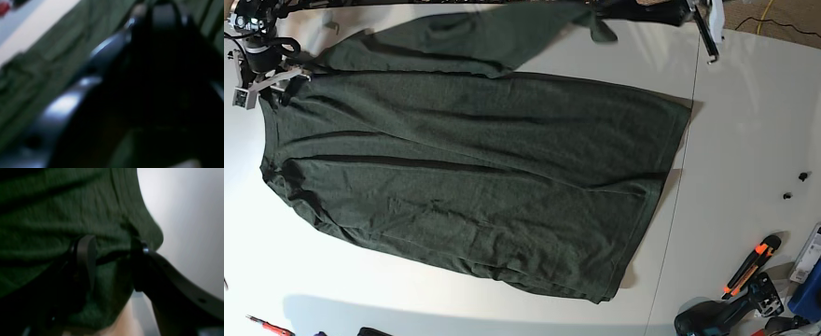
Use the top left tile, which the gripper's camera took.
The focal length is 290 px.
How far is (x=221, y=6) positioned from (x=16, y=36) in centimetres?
45.7

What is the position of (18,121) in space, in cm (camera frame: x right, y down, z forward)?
(-13.3, 5.4, 45.9)

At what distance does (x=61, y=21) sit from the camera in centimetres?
60.6

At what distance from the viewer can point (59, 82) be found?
47.6cm

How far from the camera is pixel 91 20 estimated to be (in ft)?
1.836

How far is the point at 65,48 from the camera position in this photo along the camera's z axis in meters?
0.533

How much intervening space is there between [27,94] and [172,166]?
0.939 feet

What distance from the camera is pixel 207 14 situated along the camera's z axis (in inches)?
16.56

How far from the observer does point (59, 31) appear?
22.90 inches

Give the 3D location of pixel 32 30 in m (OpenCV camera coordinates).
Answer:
(-0.172, -0.120, 0.658)

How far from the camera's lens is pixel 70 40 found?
1.786 feet

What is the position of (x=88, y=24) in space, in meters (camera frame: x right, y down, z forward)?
(-0.044, -0.116, 0.556)

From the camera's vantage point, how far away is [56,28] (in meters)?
0.592

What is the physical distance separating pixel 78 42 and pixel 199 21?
22.3 centimetres

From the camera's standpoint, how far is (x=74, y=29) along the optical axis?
56.2cm
